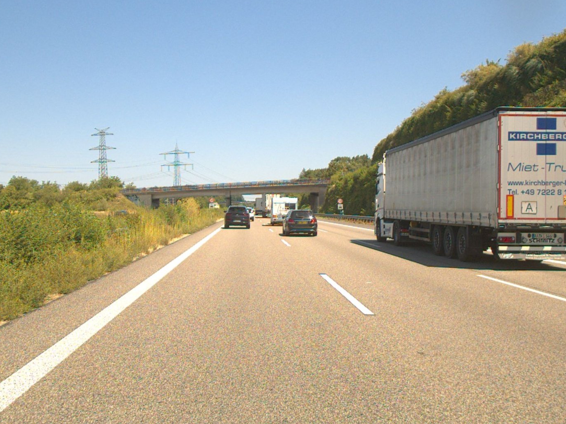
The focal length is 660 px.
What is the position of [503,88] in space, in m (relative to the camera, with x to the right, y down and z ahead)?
(19.35, -10.33, 59.00)

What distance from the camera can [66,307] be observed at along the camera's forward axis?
9.94m

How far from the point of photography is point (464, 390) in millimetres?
5703

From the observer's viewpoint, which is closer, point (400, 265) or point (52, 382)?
point (52, 382)

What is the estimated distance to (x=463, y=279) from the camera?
14.8 m

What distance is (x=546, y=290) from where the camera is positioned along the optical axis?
1268 centimetres

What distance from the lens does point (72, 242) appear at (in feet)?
54.6

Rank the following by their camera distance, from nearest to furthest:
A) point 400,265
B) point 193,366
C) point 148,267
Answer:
1. point 193,366
2. point 148,267
3. point 400,265

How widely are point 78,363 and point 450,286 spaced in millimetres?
8702

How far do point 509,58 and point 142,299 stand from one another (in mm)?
54308

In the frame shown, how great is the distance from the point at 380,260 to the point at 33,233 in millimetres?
10552

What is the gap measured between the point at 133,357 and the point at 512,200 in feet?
40.1

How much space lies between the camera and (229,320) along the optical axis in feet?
29.6

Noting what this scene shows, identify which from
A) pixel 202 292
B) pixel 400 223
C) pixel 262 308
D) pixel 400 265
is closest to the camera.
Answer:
pixel 262 308

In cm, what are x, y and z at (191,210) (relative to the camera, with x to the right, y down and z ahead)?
(-674, -7, 4863)

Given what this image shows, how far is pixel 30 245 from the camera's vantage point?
42.7 ft

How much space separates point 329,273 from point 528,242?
5.36 metres

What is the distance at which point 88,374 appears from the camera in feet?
19.6

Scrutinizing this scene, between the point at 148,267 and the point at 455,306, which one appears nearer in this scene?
the point at 455,306

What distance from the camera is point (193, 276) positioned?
14686mm

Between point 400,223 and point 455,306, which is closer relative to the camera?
point 455,306

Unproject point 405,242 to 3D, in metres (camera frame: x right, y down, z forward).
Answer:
(5.01, 1.18, 27.38)

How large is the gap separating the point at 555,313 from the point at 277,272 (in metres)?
7.23
